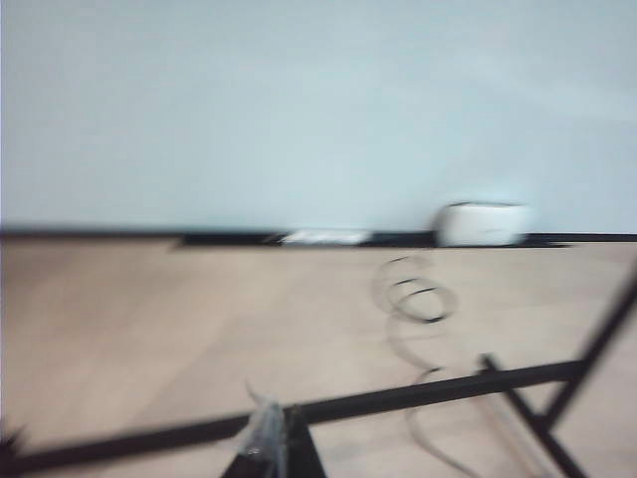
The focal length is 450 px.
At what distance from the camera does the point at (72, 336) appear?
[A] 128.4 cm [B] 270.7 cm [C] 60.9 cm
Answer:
A
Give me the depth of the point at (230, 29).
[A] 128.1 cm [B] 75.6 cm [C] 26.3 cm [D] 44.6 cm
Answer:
D
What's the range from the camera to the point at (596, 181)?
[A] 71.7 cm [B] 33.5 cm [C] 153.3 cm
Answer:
A
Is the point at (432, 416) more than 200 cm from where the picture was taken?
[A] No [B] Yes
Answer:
A
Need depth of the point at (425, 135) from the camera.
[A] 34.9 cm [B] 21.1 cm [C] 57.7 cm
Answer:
C
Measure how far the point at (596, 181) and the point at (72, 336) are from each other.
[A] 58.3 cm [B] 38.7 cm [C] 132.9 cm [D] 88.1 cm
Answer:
C
